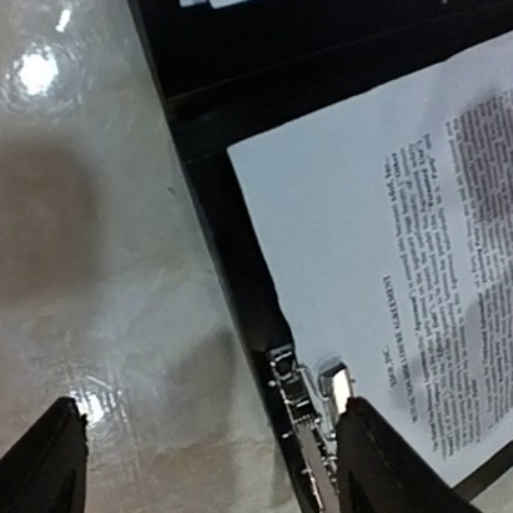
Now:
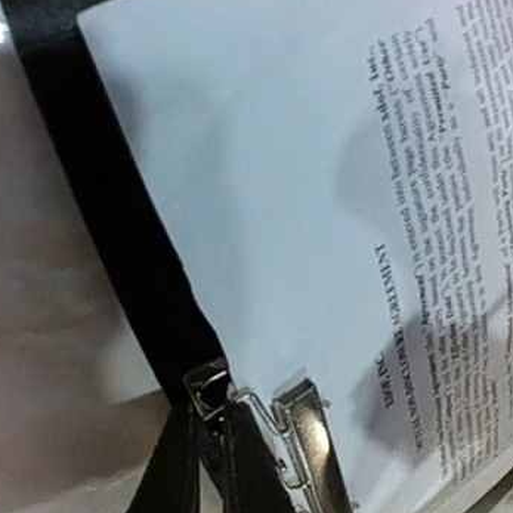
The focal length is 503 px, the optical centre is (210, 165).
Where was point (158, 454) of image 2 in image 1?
on the gripper
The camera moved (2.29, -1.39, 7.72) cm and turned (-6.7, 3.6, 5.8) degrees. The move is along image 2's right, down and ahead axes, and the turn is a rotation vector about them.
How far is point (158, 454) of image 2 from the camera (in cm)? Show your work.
In image 1: it moves with the camera, so can't triangulate
Estimated depth ≈ 7.2 cm
